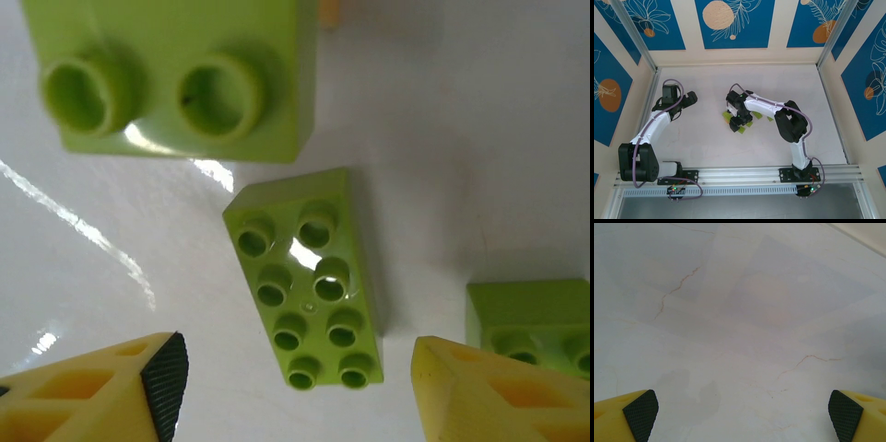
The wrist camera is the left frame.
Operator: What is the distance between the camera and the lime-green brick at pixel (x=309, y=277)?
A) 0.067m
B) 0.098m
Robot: B
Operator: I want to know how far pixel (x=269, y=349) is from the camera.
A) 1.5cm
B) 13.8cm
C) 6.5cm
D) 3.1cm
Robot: B
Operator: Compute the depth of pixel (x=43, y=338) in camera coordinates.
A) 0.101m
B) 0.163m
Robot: B
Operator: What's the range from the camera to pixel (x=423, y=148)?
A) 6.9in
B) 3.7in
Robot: B
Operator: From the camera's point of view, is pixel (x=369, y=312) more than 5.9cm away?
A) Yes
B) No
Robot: A
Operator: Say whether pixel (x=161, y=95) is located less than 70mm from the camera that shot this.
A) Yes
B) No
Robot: A
